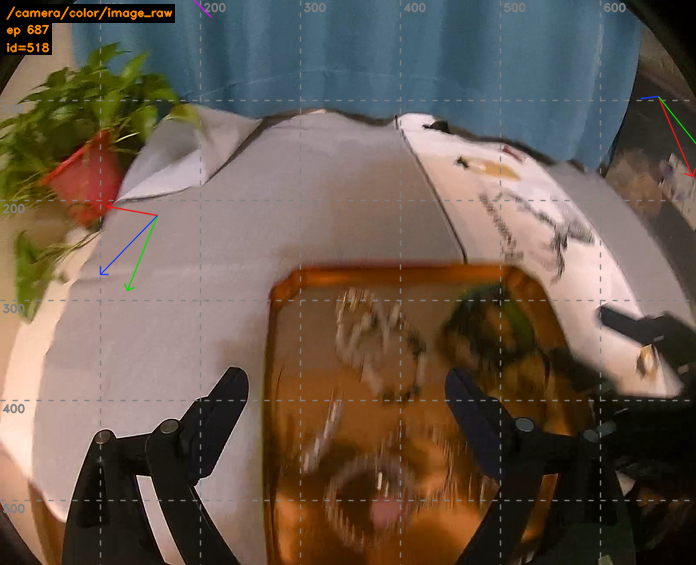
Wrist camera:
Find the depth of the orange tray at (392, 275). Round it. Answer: 9 in.
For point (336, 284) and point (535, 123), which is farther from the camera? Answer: Point (535, 123).
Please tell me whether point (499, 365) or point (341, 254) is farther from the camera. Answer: Point (341, 254).
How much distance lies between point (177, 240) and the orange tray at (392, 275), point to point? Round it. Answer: 10 in.
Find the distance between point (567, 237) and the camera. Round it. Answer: 11 in.
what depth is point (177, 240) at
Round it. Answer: 10 in.
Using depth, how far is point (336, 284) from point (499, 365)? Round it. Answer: 6 in.
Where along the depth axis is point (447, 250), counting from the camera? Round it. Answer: 10 in.
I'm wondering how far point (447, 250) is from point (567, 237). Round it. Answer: 9 in.
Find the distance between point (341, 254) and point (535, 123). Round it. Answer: 21 in.
